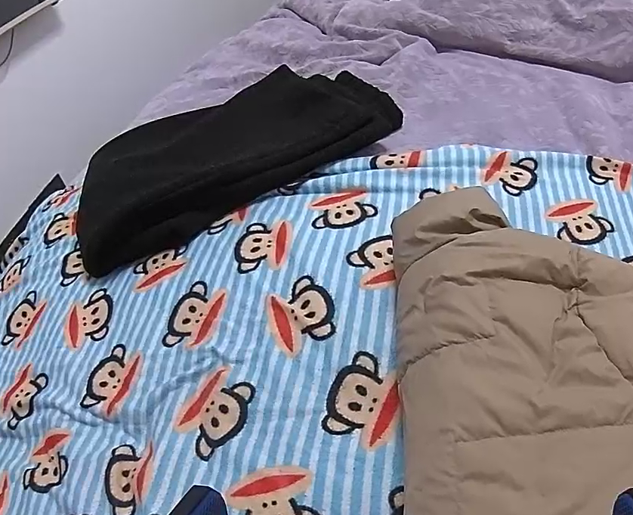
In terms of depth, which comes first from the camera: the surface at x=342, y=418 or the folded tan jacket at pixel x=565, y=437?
the folded tan jacket at pixel x=565, y=437
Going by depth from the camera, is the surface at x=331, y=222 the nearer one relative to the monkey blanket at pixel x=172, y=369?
no
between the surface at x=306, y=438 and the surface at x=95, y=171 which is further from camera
the surface at x=95, y=171
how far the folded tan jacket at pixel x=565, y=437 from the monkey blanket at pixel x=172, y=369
about 0.364 m
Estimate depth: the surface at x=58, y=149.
about 1.457 m
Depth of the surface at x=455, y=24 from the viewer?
about 0.886 m
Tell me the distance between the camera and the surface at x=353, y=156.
about 0.655 m
